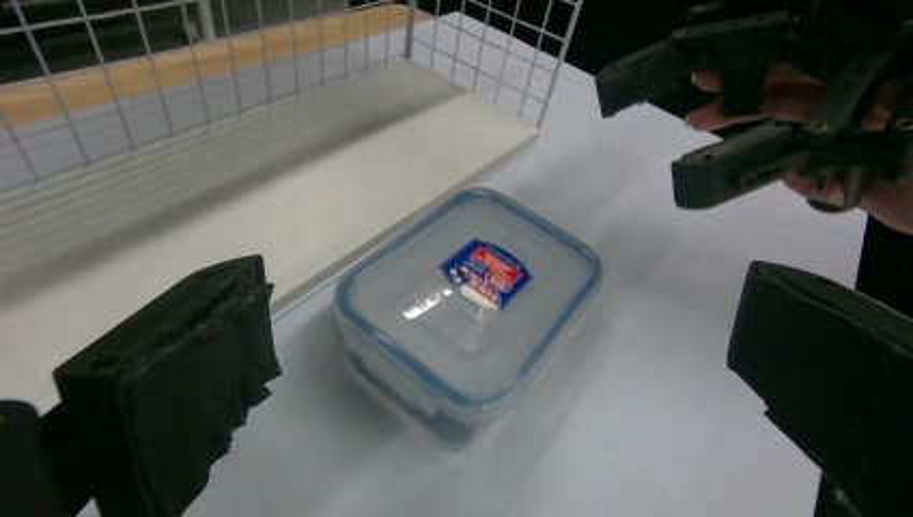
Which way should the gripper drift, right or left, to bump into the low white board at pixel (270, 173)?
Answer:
Left.
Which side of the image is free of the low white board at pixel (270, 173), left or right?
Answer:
Right.
